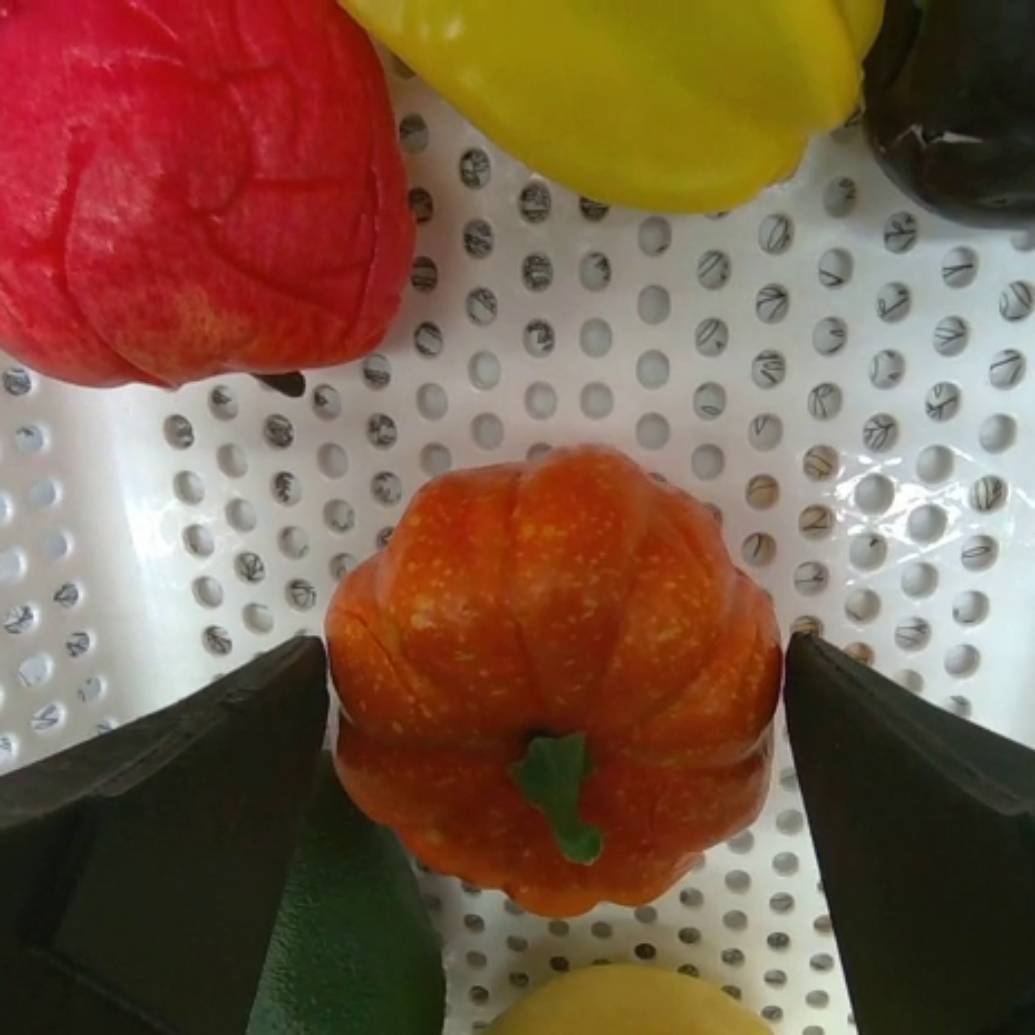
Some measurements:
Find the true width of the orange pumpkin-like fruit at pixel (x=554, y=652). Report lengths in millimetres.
67 millimetres

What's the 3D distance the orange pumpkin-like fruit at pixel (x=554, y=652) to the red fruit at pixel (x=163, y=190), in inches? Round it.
3 inches

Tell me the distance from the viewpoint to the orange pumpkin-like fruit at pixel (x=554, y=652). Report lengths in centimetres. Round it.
12 centimetres

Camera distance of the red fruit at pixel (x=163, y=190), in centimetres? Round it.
10 centimetres

